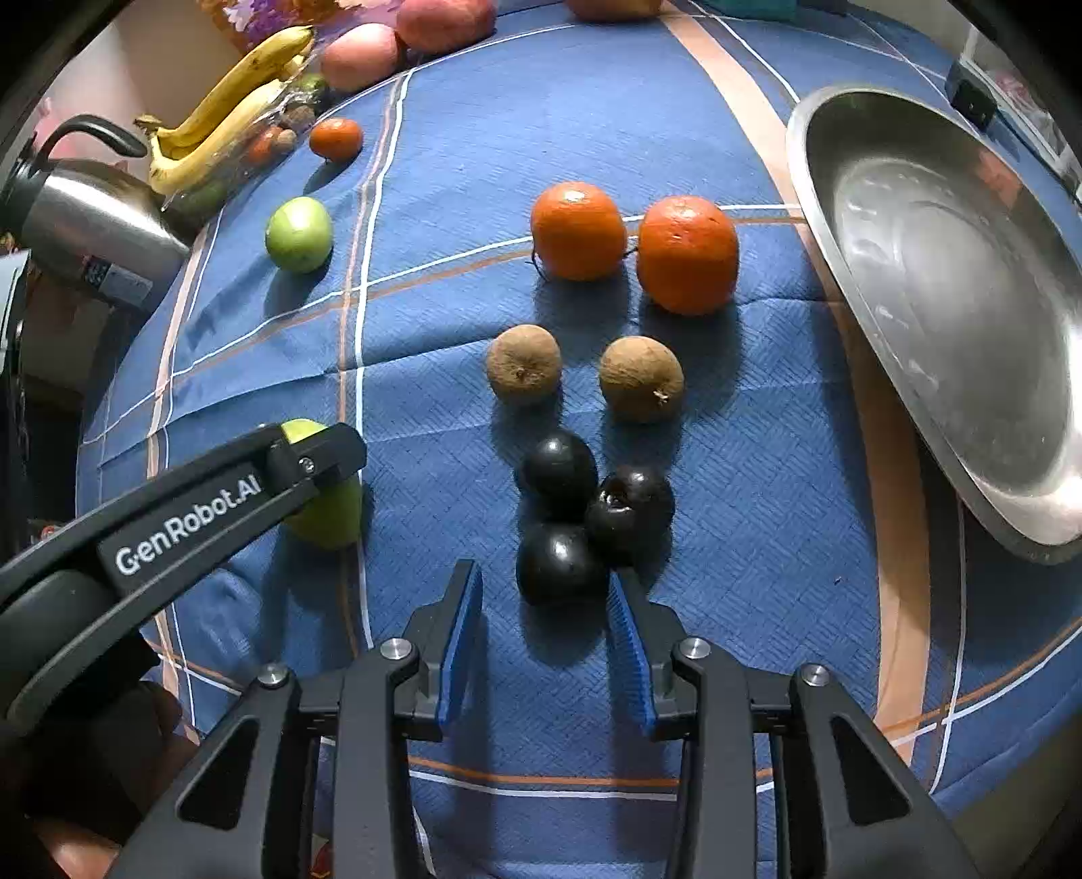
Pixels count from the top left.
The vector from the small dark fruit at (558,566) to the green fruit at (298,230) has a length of 7.8 in.
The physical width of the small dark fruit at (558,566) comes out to 0.9 in.
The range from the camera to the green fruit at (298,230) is 6.2 in.
